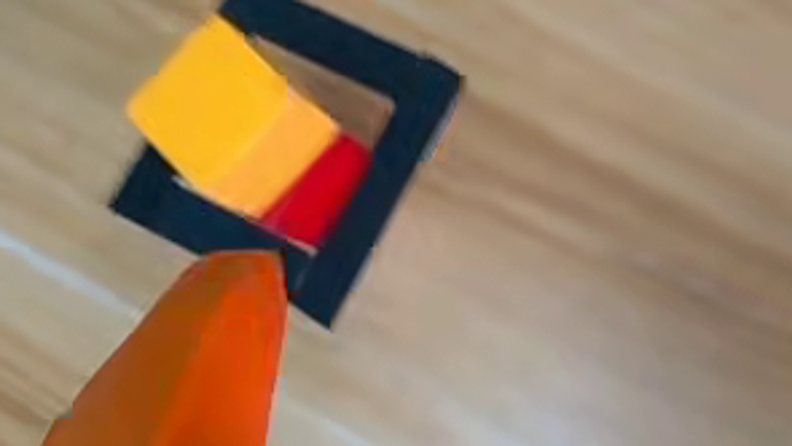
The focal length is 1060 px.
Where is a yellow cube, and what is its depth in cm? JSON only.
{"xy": [226, 111], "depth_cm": 30.2}
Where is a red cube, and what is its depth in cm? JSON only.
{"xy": [326, 197], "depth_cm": 36.1}
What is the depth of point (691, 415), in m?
0.346
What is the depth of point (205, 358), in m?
0.115
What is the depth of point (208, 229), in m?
0.384
